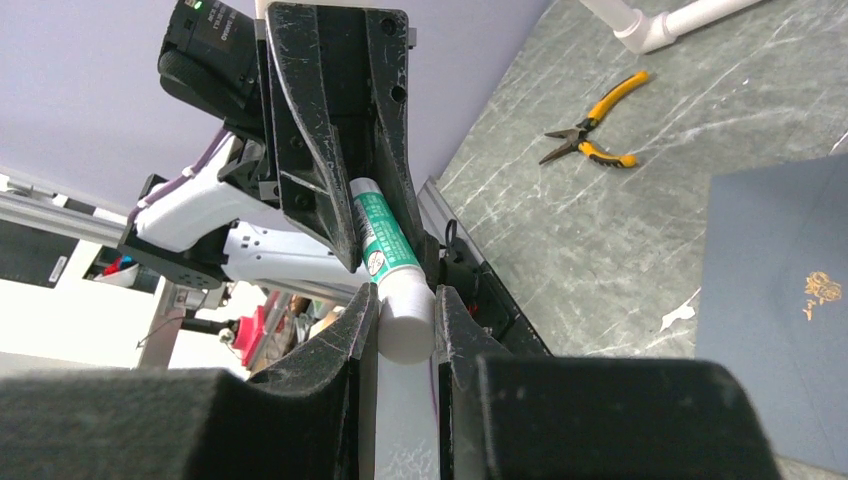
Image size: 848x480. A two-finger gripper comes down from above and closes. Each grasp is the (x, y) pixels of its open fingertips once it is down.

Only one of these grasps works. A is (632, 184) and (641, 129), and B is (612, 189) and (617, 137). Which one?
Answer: B

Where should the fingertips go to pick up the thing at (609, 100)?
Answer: [[597, 183], [600, 129]]

